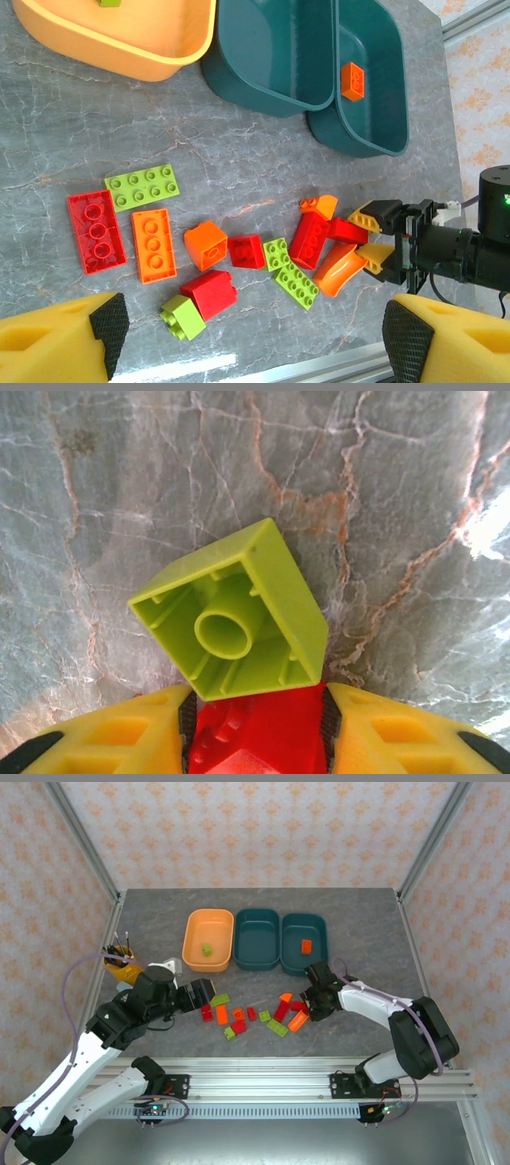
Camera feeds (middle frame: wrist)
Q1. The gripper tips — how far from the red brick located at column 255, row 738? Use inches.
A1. 0.6in.

